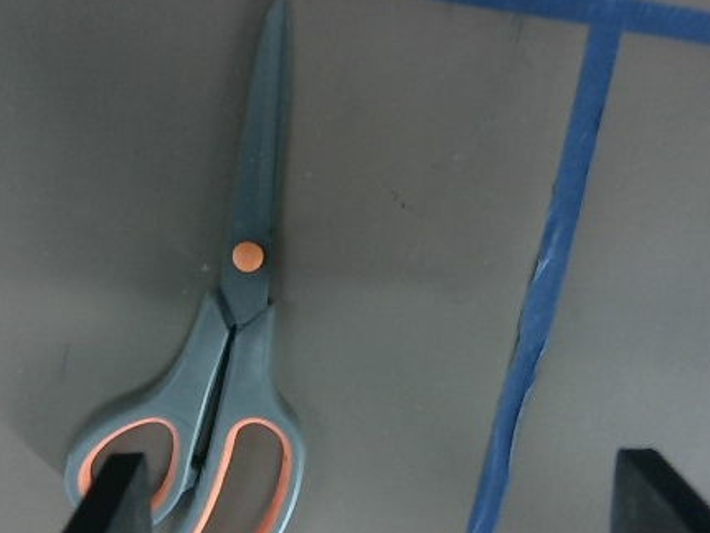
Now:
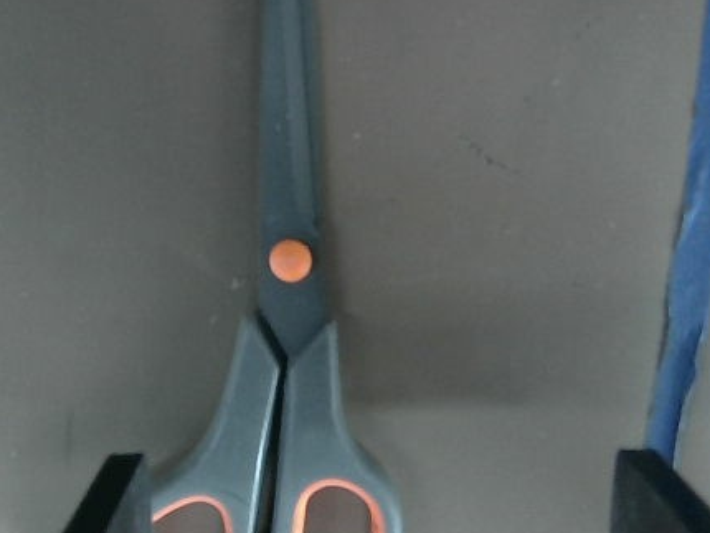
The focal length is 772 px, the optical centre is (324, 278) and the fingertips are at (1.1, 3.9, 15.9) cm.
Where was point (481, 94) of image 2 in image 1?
[402, 158]
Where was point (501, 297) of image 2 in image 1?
[400, 303]
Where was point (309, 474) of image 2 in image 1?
[241, 412]
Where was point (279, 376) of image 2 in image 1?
[228, 338]
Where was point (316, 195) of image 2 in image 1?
[273, 212]
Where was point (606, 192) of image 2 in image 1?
[484, 238]
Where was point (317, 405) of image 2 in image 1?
[254, 363]
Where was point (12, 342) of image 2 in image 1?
[31, 287]
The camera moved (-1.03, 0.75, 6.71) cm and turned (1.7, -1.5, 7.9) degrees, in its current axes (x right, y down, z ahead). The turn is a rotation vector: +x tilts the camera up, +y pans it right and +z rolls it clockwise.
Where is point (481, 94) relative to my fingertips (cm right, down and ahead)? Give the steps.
Same point in image 1: (402, 158)
Lens distortion: small
With the camera's turn undone = (402, 158) rotated by (-1.7, 1.5, -7.9) degrees = (406, 170)
Parallax in y = 170 − 94 = 76 px
Pixels from centre = 170 − 278 = -108 px
Depth = (focal length × move down − pixels from centre × move ahead) / parallax = (772 × 0.75 − (-108) × 6.71) / 76 = (579 − (-724.68)) / 76 = 1303.68 / 76 = 17.2 cm
Right of the camera = (x − centre x) × depth / focal length = (481 − 324) × 17.2 / 772 = 3.5 cm
Down from the camera = (y − centre y) × depth / focal length = (94 − 278) × 17.2 / 772 = -4.1 cm
From the fingertips = (right, down, depth) − fingertips = (3.5, -4.1, 17.2) − (1.1, 3.9, 15.9) = (2.4, -8.0, 1.3) cm
Between the fingers? no
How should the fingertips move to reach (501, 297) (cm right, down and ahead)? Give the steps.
Same point in image 1: (400, 303)
Lens distortion: small
With the camera's turn undone = (400, 303) rotated by (-1.7, 1.5, -7.9) degrees = (425, 314)
Parallax in x = 425 − 501 = -76 px
Pixels from centre = 425 − 324 = 101 px
Depth = (focal length × move right − pixels from centre × move ahead) / parallax = (772 × (-1.03) − 101 × 6.71) / (-76) = (-795.16 − 677.71) / (-76) = -1472.87 / (-76) = 19.4 cm
Right of the camera = (x − centre x) × depth / focal length = (501 − 324) × 19.4 / 772 = 4.4 cm
Down from the camera = (y − centre y) × depth / focal length = (297 − 278) × 19.4 / 772 = 0.5 cm
From the fingertips = (right, down, depth) − fingertips = (4.4, 0.5, 19.4) − (1.1, 3.9, 15.9) = (3.3, -3.4, 3.5) cm
Between the fingers? no
